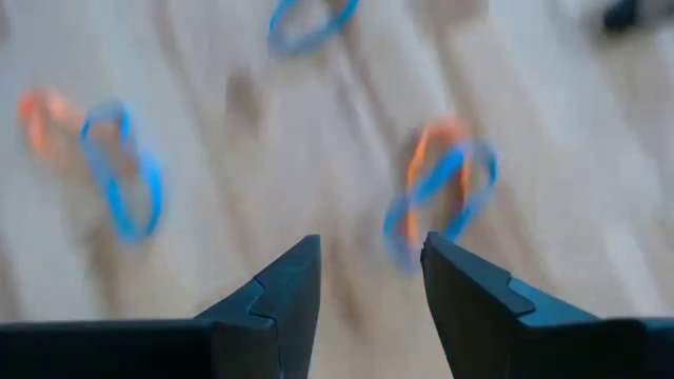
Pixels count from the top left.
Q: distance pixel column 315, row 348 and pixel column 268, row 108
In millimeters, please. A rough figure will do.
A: That's roughly 134 mm.
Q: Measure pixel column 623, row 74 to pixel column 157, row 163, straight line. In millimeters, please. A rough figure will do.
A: It comes to 269 mm.
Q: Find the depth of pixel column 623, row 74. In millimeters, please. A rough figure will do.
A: Depth: 192 mm.
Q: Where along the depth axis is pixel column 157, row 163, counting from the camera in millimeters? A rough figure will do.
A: I'd estimate 193 mm.
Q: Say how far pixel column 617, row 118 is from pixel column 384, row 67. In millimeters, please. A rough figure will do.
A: Best guess: 133 mm.
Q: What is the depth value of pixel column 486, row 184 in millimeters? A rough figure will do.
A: Close to 187 mm.
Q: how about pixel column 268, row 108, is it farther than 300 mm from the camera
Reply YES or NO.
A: NO.
